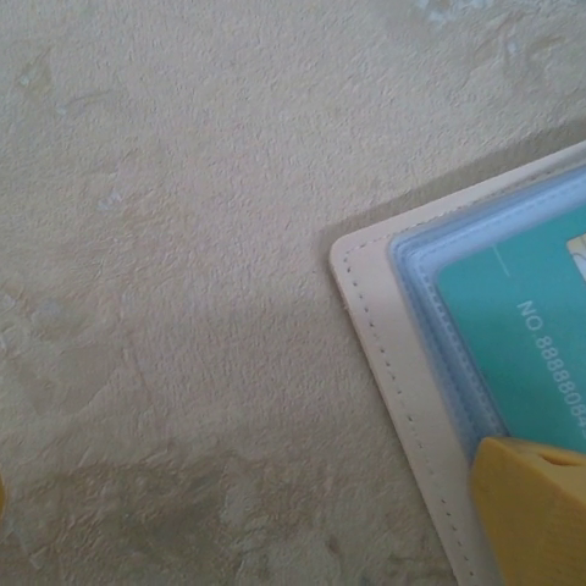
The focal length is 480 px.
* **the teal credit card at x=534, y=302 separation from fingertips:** 66 mm
